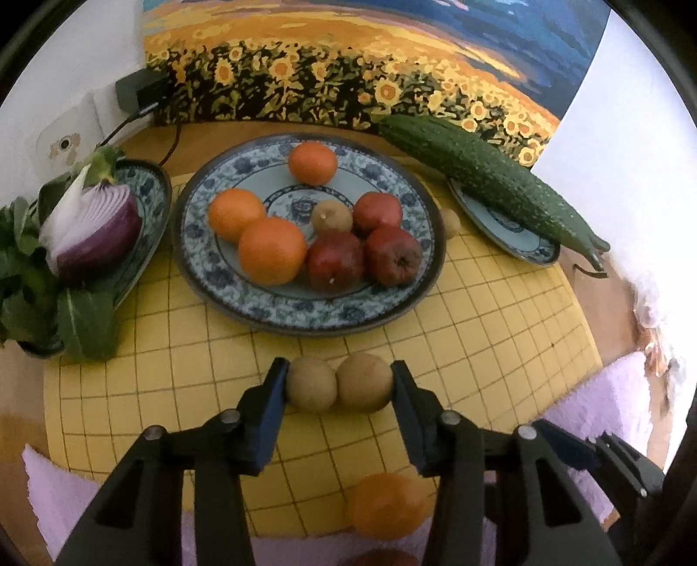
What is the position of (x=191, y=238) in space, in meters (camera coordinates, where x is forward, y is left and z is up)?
(0.139, 0.087, 0.035)

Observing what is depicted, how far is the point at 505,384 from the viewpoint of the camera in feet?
0.468

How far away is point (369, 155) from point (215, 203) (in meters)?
0.131

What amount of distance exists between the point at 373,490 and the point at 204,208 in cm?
18.4

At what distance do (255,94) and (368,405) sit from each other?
0.990ft

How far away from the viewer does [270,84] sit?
0.207 meters

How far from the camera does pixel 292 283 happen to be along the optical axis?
0.144 metres

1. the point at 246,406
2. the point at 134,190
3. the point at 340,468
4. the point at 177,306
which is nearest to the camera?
the point at 246,406

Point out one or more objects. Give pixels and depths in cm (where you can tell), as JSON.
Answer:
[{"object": "yellow grid mat", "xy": [479, 330], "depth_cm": 15.8}, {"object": "blue patterned fruit plate", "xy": [418, 278], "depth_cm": 15.0}, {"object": "halved red onion", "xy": [96, 227]}, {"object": "loose orange", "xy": [388, 505], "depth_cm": 8.0}, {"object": "long cucumber", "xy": [488, 179], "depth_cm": 18.0}]

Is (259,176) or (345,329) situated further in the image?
(259,176)

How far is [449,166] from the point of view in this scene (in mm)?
187

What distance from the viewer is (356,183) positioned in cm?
19.1

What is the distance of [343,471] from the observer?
109 mm

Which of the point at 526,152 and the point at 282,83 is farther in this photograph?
the point at 526,152

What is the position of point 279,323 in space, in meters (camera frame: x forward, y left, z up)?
(0.124, 0.027, -0.012)

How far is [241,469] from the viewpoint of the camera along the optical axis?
6.3cm

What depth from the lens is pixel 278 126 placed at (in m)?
0.244

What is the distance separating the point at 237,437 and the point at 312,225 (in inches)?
4.64
